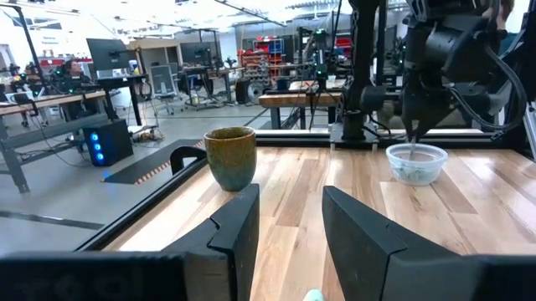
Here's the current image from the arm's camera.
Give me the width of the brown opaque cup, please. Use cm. 9.3 centimeters
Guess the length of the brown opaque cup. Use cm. 13.1 centimeters
